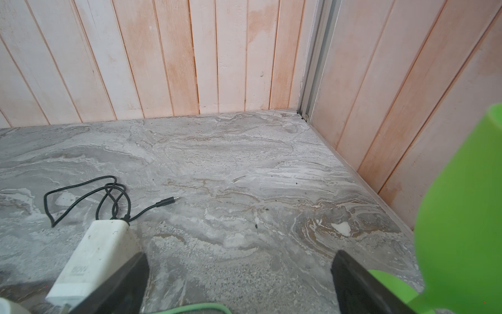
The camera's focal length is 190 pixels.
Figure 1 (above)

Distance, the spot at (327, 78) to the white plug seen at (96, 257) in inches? 19.4 inches
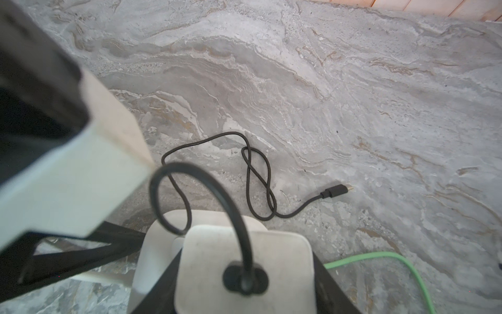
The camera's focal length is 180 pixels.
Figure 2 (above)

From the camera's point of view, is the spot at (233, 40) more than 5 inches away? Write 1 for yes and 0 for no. 1
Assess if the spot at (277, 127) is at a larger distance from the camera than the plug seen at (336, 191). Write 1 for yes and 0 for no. 1
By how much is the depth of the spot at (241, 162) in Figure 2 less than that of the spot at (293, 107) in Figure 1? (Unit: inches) 14.0 inches
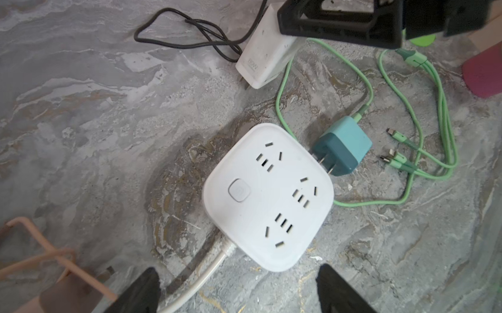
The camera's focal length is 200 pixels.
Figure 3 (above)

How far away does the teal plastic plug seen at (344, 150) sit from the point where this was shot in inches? 8.0 inches
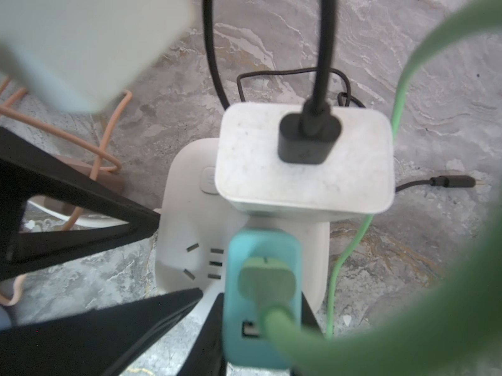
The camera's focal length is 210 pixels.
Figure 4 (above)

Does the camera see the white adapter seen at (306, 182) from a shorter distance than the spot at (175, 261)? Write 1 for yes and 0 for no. 1
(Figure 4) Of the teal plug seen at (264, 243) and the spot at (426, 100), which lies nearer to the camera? the teal plug seen at (264, 243)
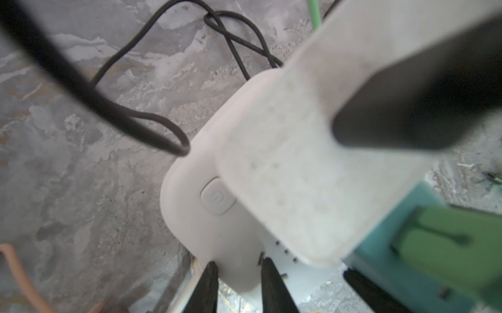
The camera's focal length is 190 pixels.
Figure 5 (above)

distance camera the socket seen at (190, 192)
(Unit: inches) 3.6 inches
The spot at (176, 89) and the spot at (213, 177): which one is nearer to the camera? the spot at (213, 177)
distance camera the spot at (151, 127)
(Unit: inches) 4.6 inches
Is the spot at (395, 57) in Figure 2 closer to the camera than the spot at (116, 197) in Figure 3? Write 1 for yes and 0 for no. 0
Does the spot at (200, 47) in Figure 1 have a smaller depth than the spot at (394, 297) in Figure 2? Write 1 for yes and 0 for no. 0
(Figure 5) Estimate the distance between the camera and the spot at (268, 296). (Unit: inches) 2.9 inches
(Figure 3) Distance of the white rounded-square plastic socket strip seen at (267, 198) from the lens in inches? 6.6 inches
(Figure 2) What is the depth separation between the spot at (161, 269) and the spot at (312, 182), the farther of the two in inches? 2.0 inches
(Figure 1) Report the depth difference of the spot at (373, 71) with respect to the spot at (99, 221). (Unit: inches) 7.1 inches
